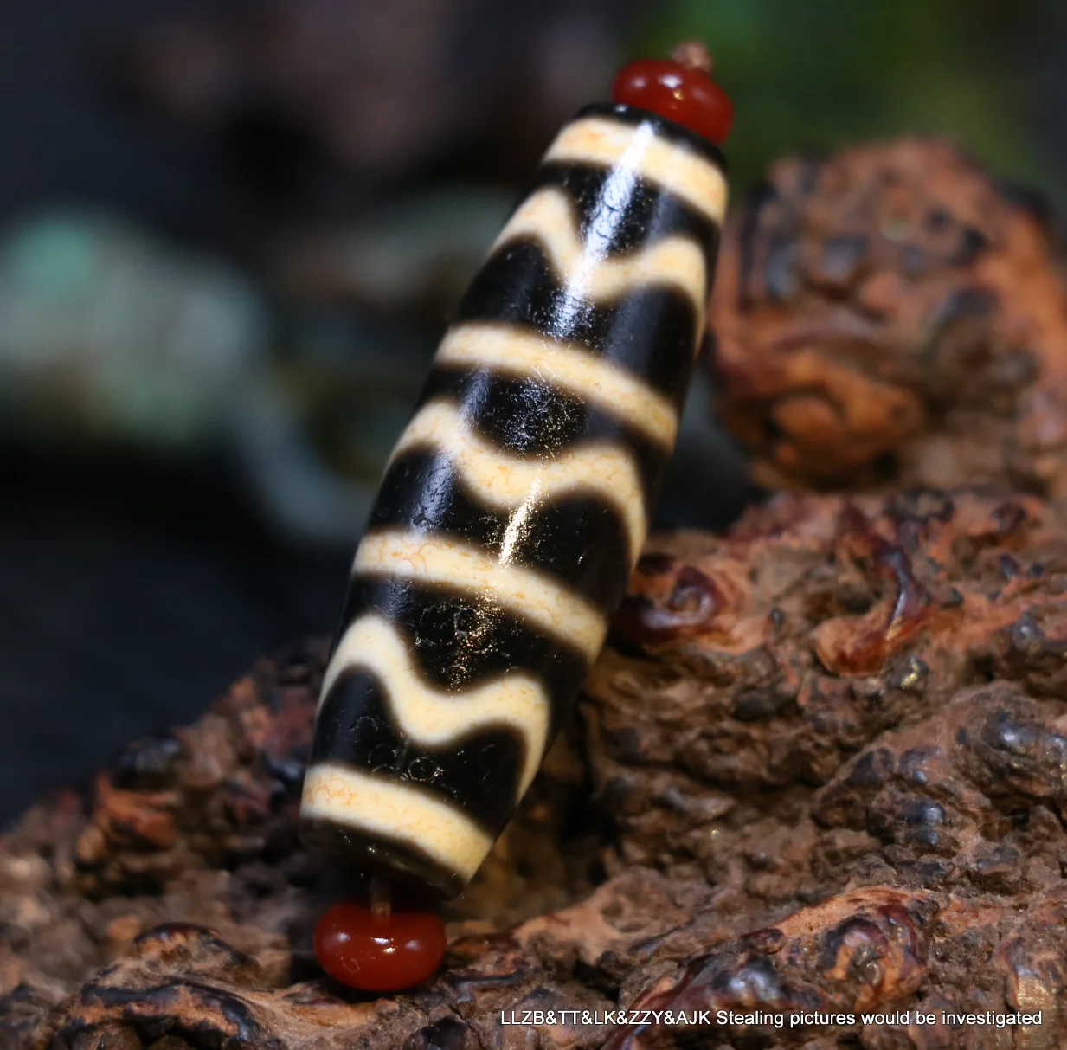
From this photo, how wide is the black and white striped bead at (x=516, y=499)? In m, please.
0.013 m.
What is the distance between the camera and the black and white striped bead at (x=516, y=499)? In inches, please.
4.0 in.
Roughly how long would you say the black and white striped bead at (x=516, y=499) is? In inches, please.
1.6 in.
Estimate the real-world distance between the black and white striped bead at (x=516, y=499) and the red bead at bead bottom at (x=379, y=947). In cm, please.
2.3 cm.
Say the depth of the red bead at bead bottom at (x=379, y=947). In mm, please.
98 mm.
